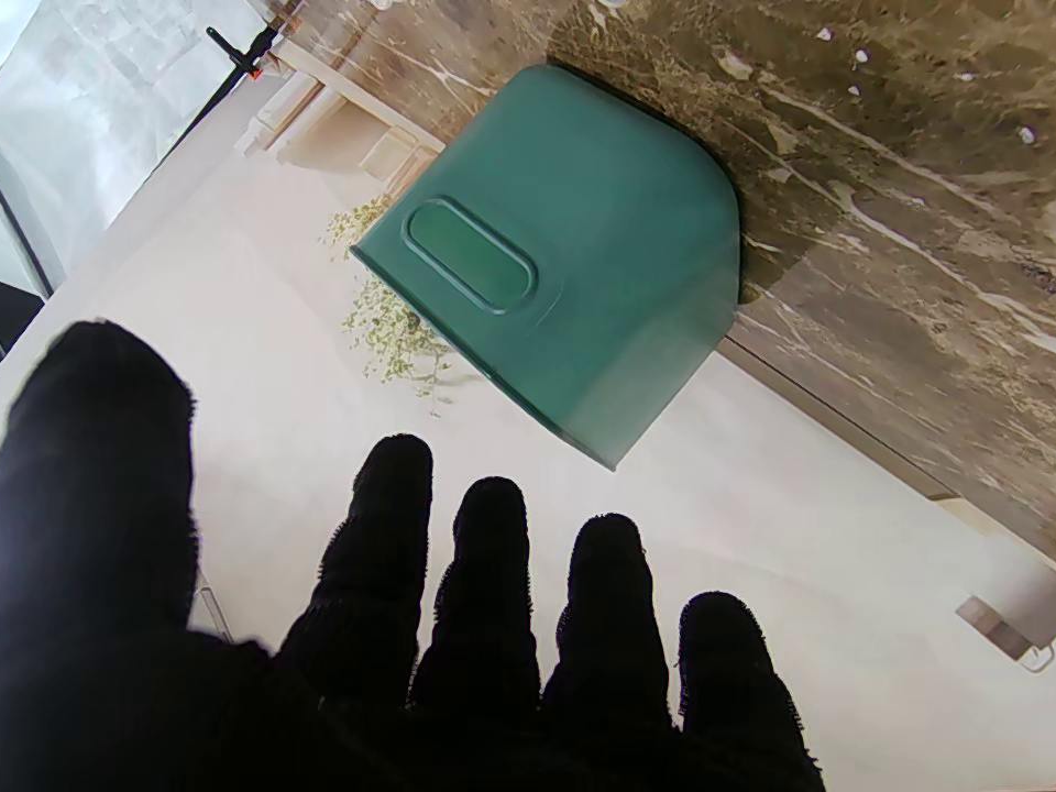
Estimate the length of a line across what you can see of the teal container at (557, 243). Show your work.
Actual span: about 14.3 cm
Edge pixels: (476, 365), (683, 134)
Span in the image = sqrt((683 - 476)^2 + (365 - 134)^2) = 310 px
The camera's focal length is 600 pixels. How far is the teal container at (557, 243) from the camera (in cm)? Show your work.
Distance = focal length * actual span / span in the image = 600 * 14.3 / 310 = 27.7 cm
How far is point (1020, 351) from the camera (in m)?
0.232
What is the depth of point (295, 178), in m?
0.942
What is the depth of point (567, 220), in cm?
28.0
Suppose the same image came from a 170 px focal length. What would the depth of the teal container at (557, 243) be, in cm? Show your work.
Distance = focal length * actual span / span in the image = 170 * 14.3 / 310 = 7.8 cm
